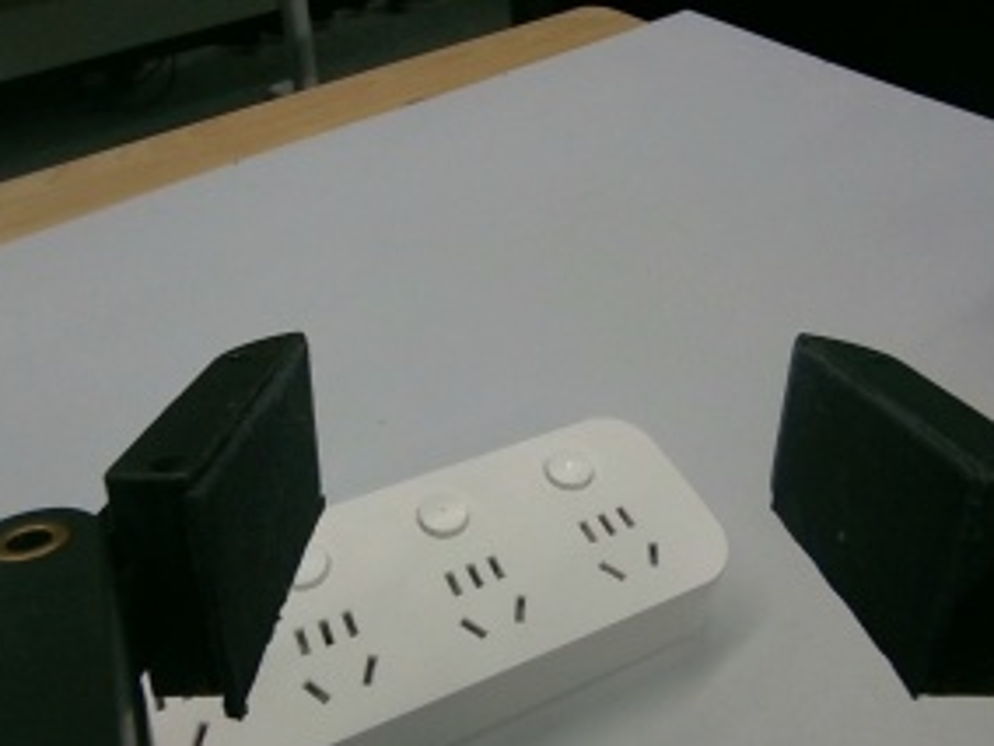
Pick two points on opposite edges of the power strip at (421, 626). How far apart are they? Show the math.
Physical size ≈ 7.1 cm
Opposite edges: (365, 499), (469, 733)
Size in the image = √((469 − 365)² + (733 − 499)²) = 256 px
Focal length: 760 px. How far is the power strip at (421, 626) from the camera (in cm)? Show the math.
Depth = focal length × physical size ÷ size in the image = 760 × 7.1 ÷ 256 = 21.1 cm
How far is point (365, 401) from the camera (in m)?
0.302
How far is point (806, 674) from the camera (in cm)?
22.5
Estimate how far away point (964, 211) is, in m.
0.411
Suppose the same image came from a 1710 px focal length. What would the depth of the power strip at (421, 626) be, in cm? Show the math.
Depth = focal length × physical size ÷ size in the image = 1710 × 7.1 ÷ 256 = 47.4 cm
